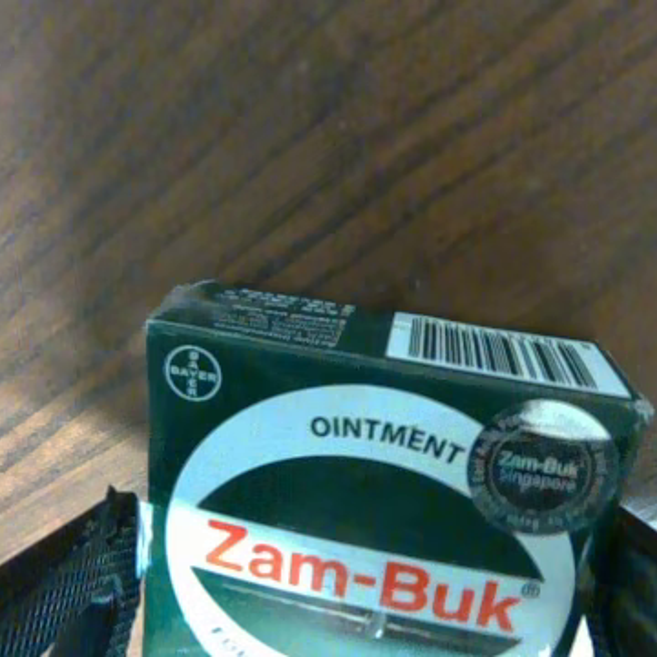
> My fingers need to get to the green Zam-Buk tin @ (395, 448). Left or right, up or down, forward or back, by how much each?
0.005 meters right, 0.027 meters up, 0.011 meters back.
